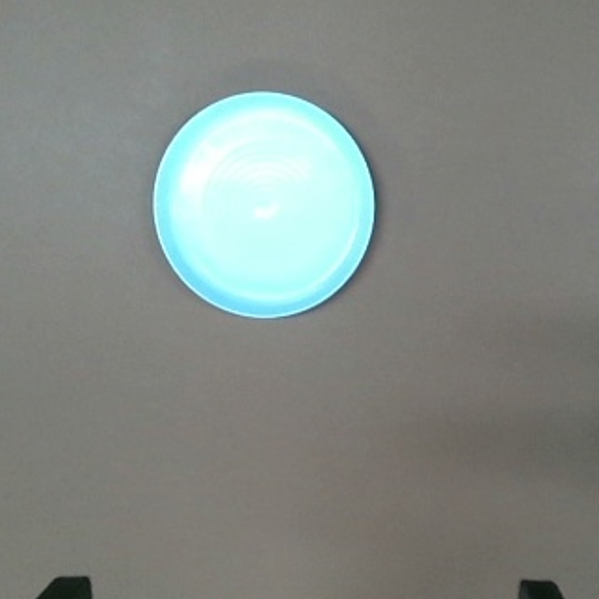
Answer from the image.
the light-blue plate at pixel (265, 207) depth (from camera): 24.0 in
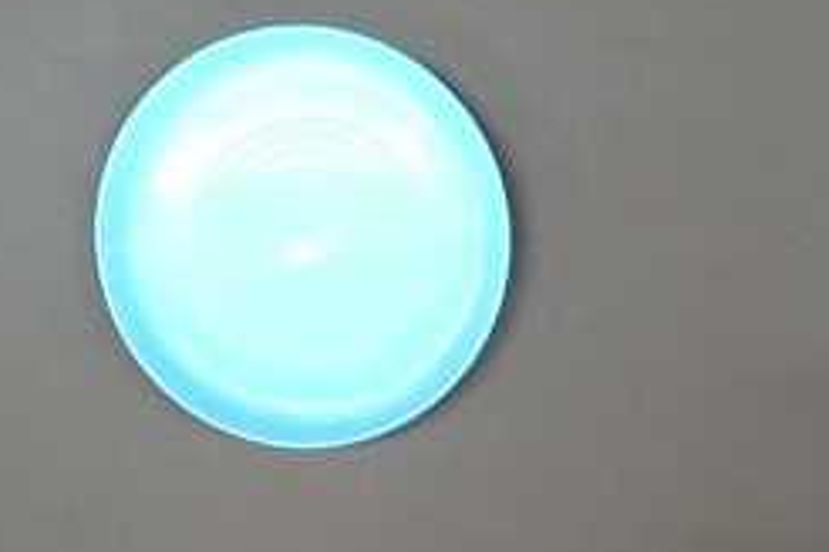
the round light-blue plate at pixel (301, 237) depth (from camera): 23.1 in
